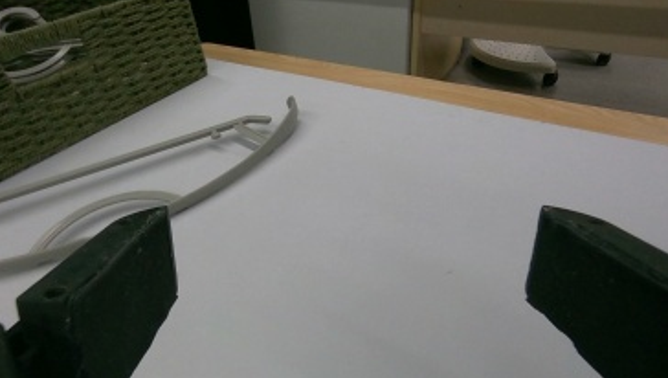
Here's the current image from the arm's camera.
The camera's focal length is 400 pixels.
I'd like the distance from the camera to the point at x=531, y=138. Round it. 37 cm.
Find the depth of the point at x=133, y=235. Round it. 8 cm.
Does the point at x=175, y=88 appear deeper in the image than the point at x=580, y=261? Yes.
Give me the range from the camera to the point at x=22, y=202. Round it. 35 cm.
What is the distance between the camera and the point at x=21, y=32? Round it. 36 cm.
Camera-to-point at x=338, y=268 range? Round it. 27 cm.
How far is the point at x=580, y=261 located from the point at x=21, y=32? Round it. 47 cm.
